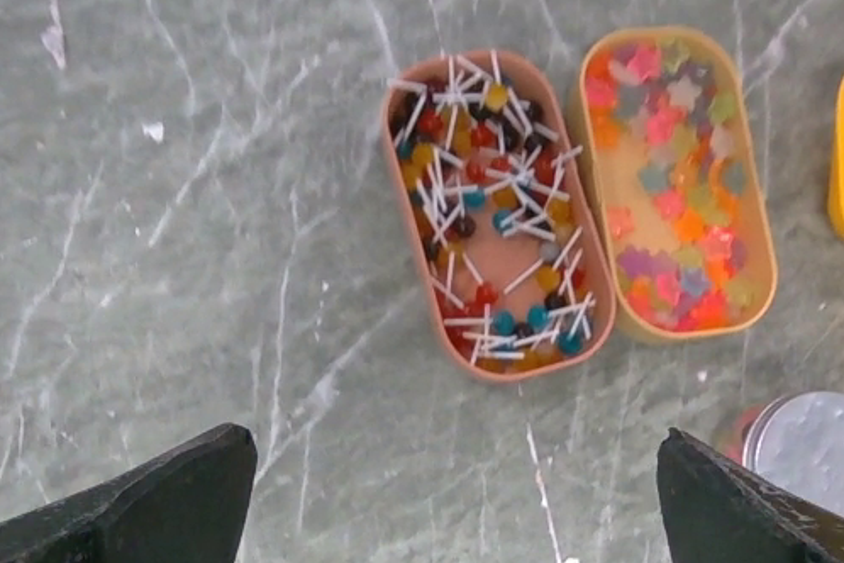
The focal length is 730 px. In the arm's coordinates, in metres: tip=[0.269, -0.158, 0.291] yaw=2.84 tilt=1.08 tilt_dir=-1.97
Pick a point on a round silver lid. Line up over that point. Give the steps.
Round silver lid: pixel (821, 441)
Where the gripper would land: (386, 471)
Error right in the picture ≈ 0.229 m
Error up in the picture ≈ 0.018 m
Picture right, in the arm's axes = (cos(yaw), sin(yaw)) = (cos(2.84), sin(2.84)) = (-0.955, 0.297)
Picture up, in the arm's axes = (-sin(yaw), cos(yaw)) = (-0.297, -0.955)
Move = error right × picture right + error up × picture up = 0.229 × (-0.955, 0.297) + 0.018 × (-0.297, -0.955) = (-0.224, 0.051) m
Goal = tip + move = (0.269, -0.158) + (-0.224, 0.051) = (0.045, -0.107) m
Distance to move = √((-0.224)² + 0.051²) = 0.230 m
Lined up before moving (within 0.02 m)? 0.230 ≥ 0.02, so no
